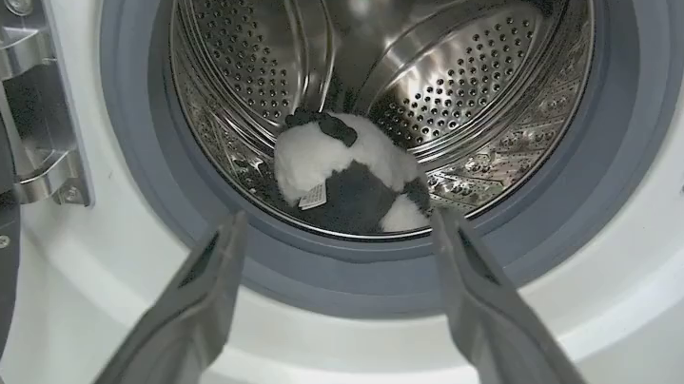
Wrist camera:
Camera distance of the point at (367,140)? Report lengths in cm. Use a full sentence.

From the lens, the point at (367,140) is about 51.0 centimetres away.

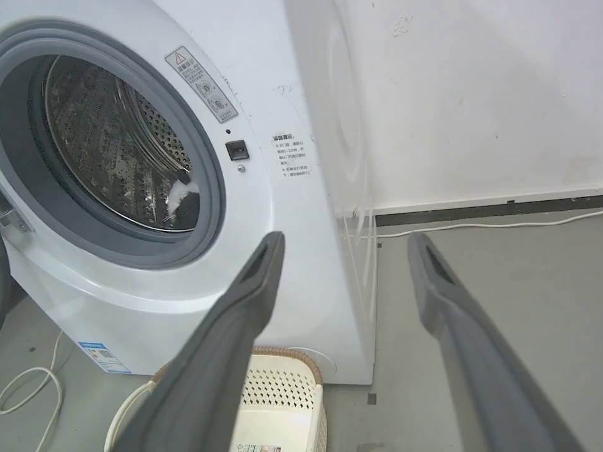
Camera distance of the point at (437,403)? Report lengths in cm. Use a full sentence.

From the lens, the point at (437,403) is about 51.3 centimetres away.

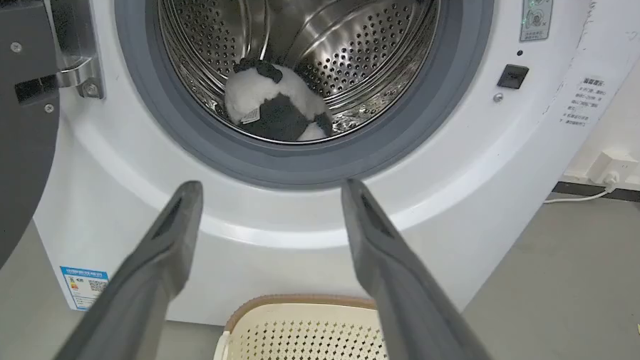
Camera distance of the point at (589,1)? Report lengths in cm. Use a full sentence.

From the lens, the point at (589,1) is about 31.6 centimetres away.

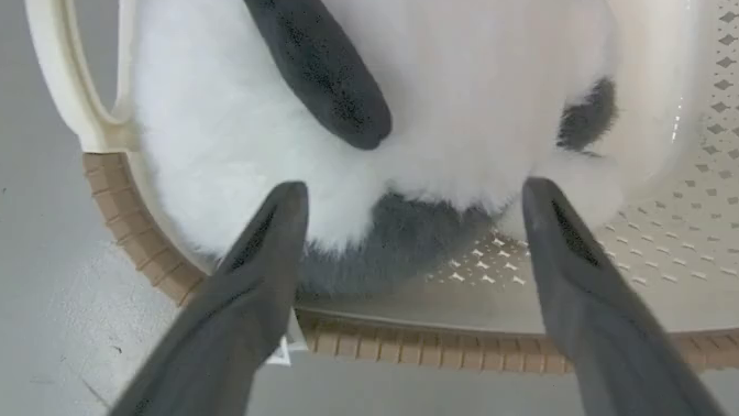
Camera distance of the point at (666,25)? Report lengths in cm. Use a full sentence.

From the lens, the point at (666,25) is about 29.3 centimetres away.

